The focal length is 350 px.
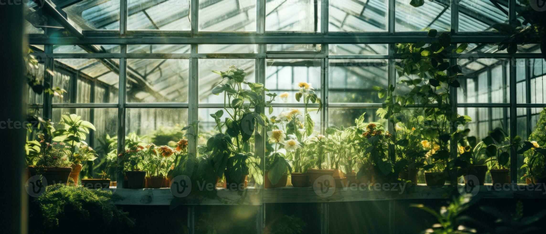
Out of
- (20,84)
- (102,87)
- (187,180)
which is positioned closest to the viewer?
(20,84)

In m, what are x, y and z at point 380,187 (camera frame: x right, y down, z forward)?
(1.16, 0.76, 3.83)

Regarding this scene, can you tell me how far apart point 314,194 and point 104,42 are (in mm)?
2948

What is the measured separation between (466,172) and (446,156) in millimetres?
334

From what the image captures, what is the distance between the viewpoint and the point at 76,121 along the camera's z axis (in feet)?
13.3

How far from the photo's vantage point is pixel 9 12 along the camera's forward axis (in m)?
0.64

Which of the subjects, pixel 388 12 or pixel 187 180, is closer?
pixel 187 180

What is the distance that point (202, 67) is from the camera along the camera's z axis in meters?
4.27

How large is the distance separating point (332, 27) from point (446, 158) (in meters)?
2.00

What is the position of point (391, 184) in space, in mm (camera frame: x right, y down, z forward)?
(1274, 731, 3820)

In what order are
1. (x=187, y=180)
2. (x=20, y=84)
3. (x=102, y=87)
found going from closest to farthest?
(x=20, y=84) → (x=187, y=180) → (x=102, y=87)

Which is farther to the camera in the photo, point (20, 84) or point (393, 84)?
point (393, 84)

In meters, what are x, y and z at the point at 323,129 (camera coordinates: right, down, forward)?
(0.60, 0.14, 4.22)

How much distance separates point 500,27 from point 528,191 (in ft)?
5.94

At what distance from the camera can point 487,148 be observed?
3598 millimetres

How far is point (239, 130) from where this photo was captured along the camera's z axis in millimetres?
3674

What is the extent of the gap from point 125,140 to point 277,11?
7.88 ft

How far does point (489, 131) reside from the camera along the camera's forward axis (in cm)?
384

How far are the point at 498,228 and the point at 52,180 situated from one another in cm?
407

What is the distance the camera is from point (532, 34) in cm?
319

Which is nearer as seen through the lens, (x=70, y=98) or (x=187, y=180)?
(x=187, y=180)

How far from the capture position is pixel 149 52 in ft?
14.2

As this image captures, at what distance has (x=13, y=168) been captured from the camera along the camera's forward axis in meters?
0.63
